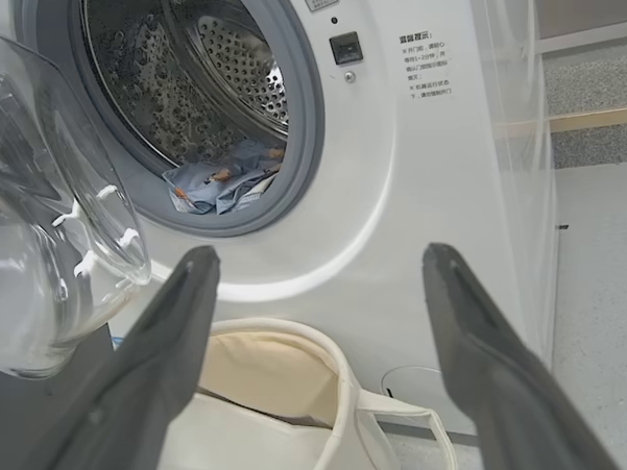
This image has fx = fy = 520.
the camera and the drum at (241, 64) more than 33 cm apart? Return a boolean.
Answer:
True
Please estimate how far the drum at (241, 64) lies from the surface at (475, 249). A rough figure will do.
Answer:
55 cm
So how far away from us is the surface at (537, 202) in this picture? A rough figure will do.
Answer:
59 cm
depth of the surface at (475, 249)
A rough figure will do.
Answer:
43 cm
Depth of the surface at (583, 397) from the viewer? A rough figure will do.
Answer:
61 cm
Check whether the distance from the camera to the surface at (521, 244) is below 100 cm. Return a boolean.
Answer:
True
